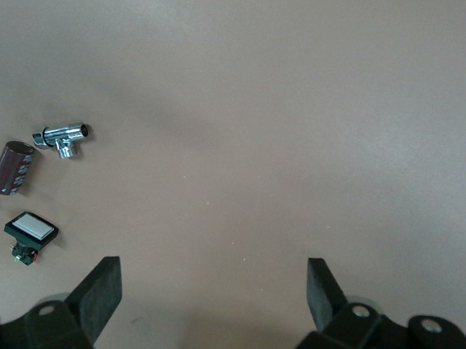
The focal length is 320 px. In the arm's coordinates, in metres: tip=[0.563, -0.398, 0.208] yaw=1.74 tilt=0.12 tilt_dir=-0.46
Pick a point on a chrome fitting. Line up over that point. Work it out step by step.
Chrome fitting: at (63, 135)
Spot straight below the gripper: (237, 176)
Error right in the image ~ -0.197 m
Error up in the image ~ 0.051 m
Image right, in the arm's axes = (cos(yaw), sin(yaw)) = (cos(1.74), sin(1.74)) = (-0.168, 0.986)
Image up, in the arm's axes = (-sin(yaw), cos(yaw)) = (-0.986, -0.168)
Move = error right * image right + error up * image up = -0.197 * (-0.168, 0.986) + 0.051 * (-0.986, -0.168) = (-0.017, -0.203) m
Target = tip + move = (0.563, -0.398) + (-0.017, -0.203) = (0.546, -0.601) m
Length of the move = sqrt((-0.017)**2 + (-0.203)**2) = 0.204 m
Lined up to begin with (within 0.02 m)? 0.204 >= 0.02, so no
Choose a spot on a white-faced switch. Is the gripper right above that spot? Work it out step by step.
White-faced switch: at (30, 233)
Spot straight below the gripper: (237, 176)
Error right in the image ~ -0.251 m
Error up in the image ~ -0.067 m
Image right, in the arm's axes = (cos(yaw), sin(yaw)) = (cos(1.74), sin(1.74)) = (-0.168, 0.986)
Image up, in the arm's axes = (-sin(yaw), cos(yaw)) = (-0.986, -0.168)
Move = error right * image right + error up * image up = -0.251 * (-0.168, 0.986) + (-0.067) * (-0.986, -0.168) = (0.108, -0.236) m
Target = tip + move = (0.563, -0.398) + (0.108, -0.236) = (0.671, -0.634) m
Length of the move = sqrt(0.108**2 + (-0.236)**2) = 0.260 m
Lined up (within 0.02 m)? 0.260 >= 0.02, so no
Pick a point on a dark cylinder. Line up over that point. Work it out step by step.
Dark cylinder: at (14, 167)
Spot straight below the gripper: (237, 176)
Error right in the image ~ -0.261 m
Error up in the image ~ 0.014 m
Image right, in the arm's axes = (cos(yaw), sin(yaw)) = (cos(1.74), sin(1.74)) = (-0.168, 0.986)
Image up, in the arm's axes = (-sin(yaw), cos(yaw)) = (-0.986, -0.168)
Move = error right * image right + error up * image up = -0.261 * (-0.168, 0.986) + 0.014 * (-0.986, -0.168) = (0.030, -0.260) m
Target = tip + move = (0.563, -0.398) + (0.030, -0.260) = (0.593, -0.658) m
Length of the move = sqrt(0.030**2 + (-0.260)**2) = 0.262 m
Lined up to begin with (within 0.02 m)? 0.262 >= 0.02, so no
